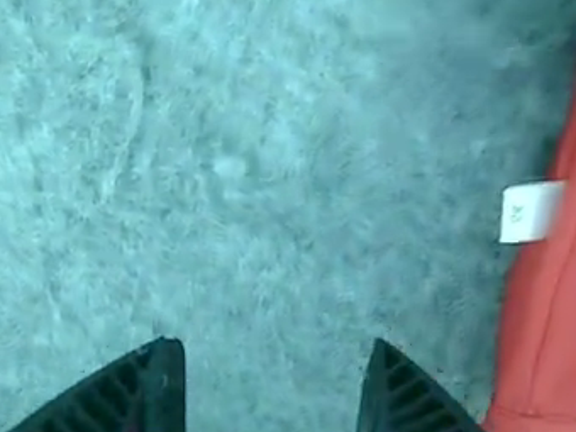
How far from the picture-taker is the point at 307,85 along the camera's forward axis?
0.21m

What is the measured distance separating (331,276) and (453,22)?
7.9 centimetres

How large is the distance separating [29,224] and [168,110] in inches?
2.10

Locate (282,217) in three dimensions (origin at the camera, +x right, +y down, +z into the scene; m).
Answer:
(-0.002, 0.001, 0.221)

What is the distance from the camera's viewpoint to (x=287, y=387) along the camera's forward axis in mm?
242

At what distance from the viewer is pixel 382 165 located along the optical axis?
0.22m

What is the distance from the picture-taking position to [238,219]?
0.723 ft

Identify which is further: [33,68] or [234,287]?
[234,287]

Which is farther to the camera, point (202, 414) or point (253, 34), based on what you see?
point (202, 414)

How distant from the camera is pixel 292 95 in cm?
20.9

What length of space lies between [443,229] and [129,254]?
92mm

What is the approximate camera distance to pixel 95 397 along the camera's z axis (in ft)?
0.37

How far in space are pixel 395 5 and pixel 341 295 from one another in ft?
0.28

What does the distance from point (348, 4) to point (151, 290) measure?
99mm

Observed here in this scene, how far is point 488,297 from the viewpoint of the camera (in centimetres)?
23.4

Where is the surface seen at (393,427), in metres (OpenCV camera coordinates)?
(0.015, 0.030, 0.108)

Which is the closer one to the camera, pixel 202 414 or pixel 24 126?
pixel 24 126

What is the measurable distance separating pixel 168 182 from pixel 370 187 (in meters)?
0.06

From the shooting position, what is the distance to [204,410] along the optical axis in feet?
0.80

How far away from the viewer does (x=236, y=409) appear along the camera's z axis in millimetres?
244

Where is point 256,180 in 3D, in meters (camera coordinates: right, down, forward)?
(-0.009, -0.010, 0.217)
